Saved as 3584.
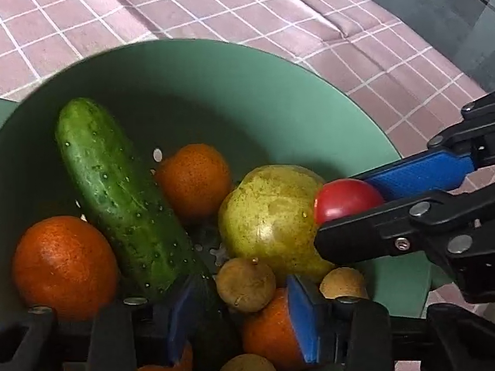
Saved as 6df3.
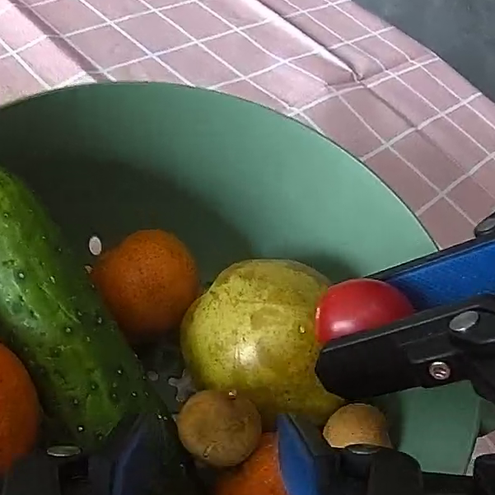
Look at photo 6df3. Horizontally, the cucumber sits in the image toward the left.
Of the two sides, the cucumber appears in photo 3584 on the left.
